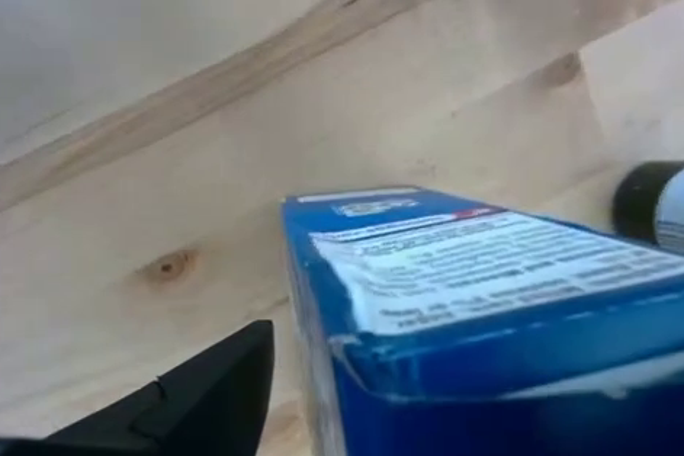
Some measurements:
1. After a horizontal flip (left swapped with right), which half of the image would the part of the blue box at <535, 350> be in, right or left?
left
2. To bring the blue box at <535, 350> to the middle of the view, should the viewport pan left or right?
right
